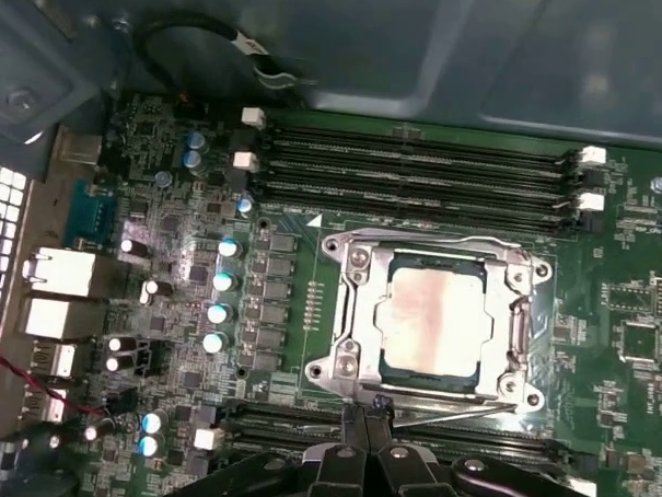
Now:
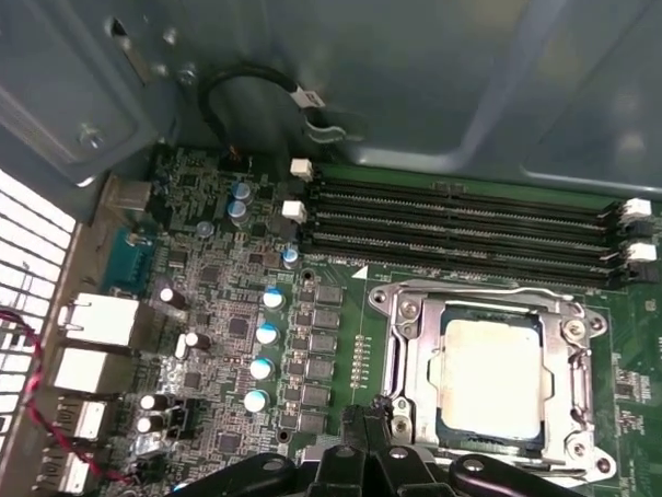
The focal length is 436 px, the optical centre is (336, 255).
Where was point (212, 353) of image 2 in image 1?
[175, 298]
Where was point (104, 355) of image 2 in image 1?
[67, 305]
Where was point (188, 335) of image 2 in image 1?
[149, 283]
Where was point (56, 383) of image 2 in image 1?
[26, 330]
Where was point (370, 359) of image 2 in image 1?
[322, 304]
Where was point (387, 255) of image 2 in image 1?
[341, 204]
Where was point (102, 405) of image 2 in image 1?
[72, 348]
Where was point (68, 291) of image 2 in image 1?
[28, 246]
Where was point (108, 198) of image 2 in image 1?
[61, 152]
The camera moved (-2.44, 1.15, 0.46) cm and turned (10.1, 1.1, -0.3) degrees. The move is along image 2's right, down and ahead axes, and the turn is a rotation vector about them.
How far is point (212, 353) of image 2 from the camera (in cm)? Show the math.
Same point in image 1: (175, 298)
Lens distortion: small
Without the rotation = (175, 298) rotated by (-10.1, -1.1, 0.3) degrees = (159, 378)
Shift in x = 159 - 212 = -53 px
Pixels from centre = 159 - 336 = -177 px
Depth = (focal length · move right - pixels from centre · move ahead) / shift = (436 · (-2.44) - (-177) · 0.46) / (-53) = (-1063.84 - (-81.42)) / (-53) = -982.42 / (-53) = 18.5 cm
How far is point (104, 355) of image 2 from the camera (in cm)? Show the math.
Same point in image 1: (67, 305)
Lens distortion: small
Without the rotation = (67, 305) rotated by (-10.1, -1.1, 0.3) degrees = (45, 385)
Shift in x = 45 - 104 = -59 px
Pixels from centre = 45 - 336 = -291 px
Depth = (focal length · move right - pixels from centre · move ahead) / shift = (436 · (-2.44) - (-291) · 0.46) / (-59) = (-1063.84 - (-133.86)) / (-59) = -929.98 / (-59) = 15.8 cm
